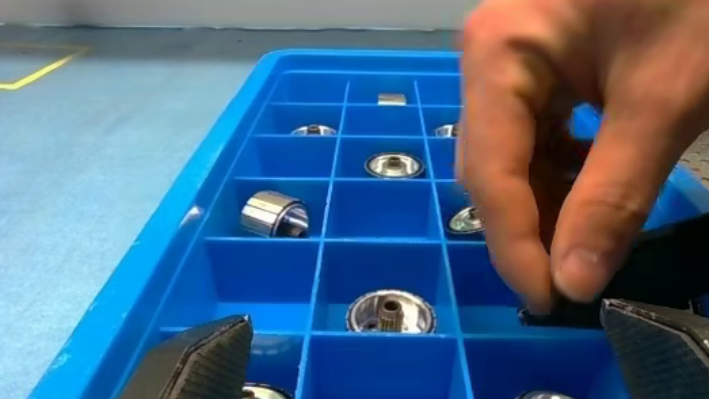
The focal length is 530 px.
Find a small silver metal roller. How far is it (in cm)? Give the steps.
Location: (270, 215)
Edge pixels: (240, 214), (307, 214)
Size in the image = 307 - 240 = 67 px
Physical size: about 3.2 cm
Depth = focal length * physical size / size in the image = 530 * 3.2 / 67 = 25.3 cm
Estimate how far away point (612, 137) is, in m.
0.14
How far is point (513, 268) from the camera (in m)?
0.15
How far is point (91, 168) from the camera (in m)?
0.37
